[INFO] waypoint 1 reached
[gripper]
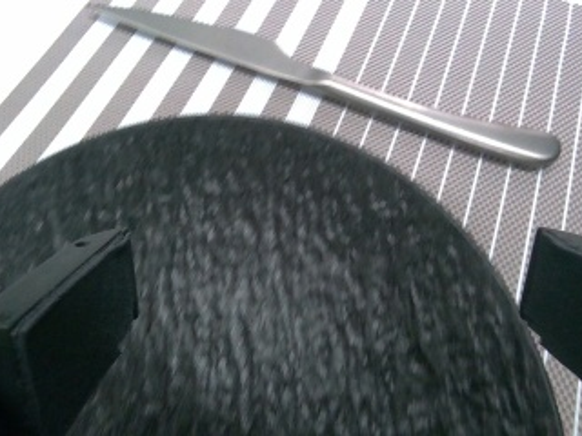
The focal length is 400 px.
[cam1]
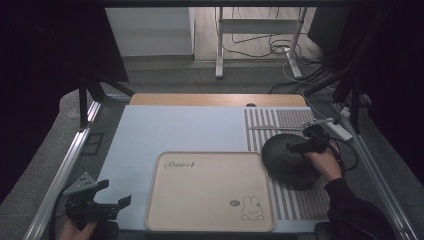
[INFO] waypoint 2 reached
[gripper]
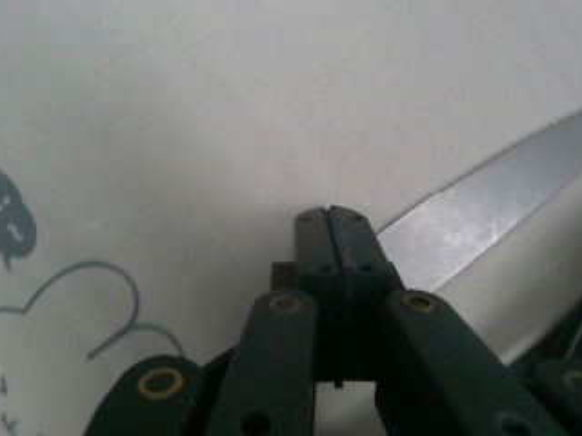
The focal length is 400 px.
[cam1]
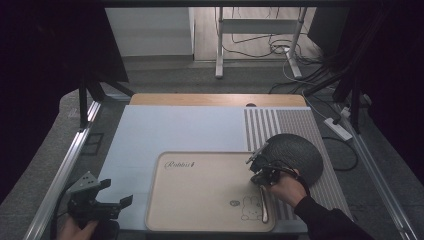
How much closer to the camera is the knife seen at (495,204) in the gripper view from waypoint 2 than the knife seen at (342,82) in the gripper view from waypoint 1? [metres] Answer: 0.070 meters
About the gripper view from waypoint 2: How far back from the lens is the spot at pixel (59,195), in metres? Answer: 0.114 meters
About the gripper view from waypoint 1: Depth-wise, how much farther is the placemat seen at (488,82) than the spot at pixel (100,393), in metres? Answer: 0.064 meters
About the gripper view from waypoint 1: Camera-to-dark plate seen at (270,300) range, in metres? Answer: 0.135 meters
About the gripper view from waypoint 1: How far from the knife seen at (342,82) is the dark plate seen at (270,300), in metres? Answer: 0.106 meters
